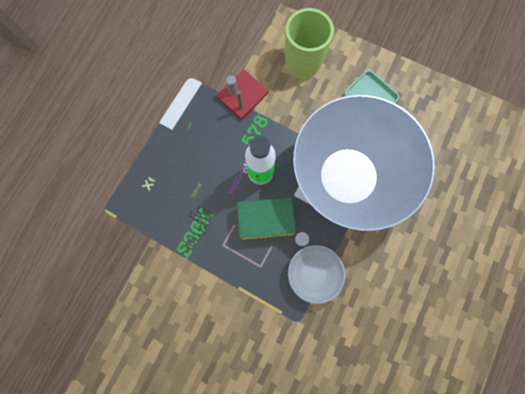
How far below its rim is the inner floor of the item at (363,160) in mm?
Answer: 96 millimeters
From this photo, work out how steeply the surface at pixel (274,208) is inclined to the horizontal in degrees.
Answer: 0°
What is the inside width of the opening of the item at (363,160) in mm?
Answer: 211 millimeters
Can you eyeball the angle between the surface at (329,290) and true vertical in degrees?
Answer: 43°
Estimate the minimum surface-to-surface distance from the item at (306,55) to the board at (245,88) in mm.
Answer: 56 millimeters
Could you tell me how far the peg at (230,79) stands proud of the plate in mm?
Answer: 40 millimeters
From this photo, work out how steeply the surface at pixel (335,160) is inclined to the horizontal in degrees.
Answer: 0°
